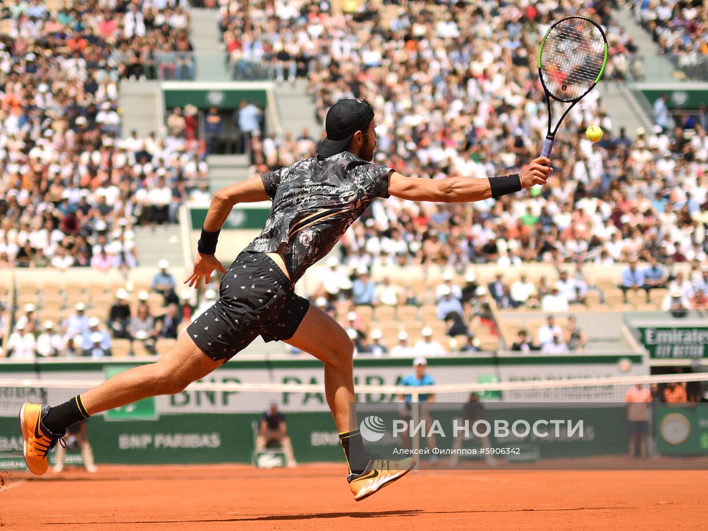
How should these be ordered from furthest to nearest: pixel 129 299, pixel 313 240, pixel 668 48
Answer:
pixel 668 48, pixel 129 299, pixel 313 240

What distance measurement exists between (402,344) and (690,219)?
26.5 feet

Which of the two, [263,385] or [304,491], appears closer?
[304,491]

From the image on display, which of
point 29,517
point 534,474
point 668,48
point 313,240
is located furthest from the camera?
point 668,48

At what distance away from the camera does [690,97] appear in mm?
27263

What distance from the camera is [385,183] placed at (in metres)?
5.94

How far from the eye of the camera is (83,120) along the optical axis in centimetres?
2210

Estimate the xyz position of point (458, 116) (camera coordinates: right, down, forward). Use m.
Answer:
(2.51, -3.60, 24.54)

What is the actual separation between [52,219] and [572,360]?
9781 mm

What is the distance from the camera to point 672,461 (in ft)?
46.3

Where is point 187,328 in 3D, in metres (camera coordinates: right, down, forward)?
(-0.99, 0.38, 6.02)

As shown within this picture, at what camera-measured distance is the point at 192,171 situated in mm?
21624

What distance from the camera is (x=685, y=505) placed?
729 centimetres

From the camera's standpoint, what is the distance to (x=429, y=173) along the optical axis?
2241 cm

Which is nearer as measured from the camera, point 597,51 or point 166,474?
point 597,51

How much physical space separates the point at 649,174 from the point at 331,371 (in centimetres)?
1803

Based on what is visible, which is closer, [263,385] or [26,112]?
[263,385]

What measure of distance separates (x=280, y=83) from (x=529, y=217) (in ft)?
26.4

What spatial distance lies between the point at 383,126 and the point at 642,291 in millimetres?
7850

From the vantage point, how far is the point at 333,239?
242 inches

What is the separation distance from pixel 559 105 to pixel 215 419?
43.4ft

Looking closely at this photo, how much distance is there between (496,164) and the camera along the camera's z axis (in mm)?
23063

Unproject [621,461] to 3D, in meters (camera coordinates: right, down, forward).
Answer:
(3.72, 2.73, 14.19)
